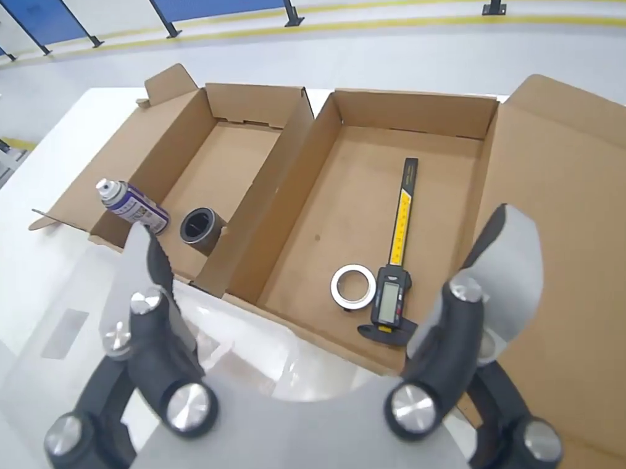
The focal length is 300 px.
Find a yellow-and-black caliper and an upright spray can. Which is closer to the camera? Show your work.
Yellow-and-black caliper: at (398, 253), depth ≈ 33.2 cm
Upright spray can: at (128, 200), depth ≈ 39.9 cm
Compare the depths: 33.2 < 39.9
Closer to the camera: yellow-and-black caliper
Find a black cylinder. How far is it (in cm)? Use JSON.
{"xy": [200, 228], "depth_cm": 38.1}
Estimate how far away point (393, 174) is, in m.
0.396
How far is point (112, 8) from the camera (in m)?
3.036
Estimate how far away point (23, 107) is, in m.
3.185
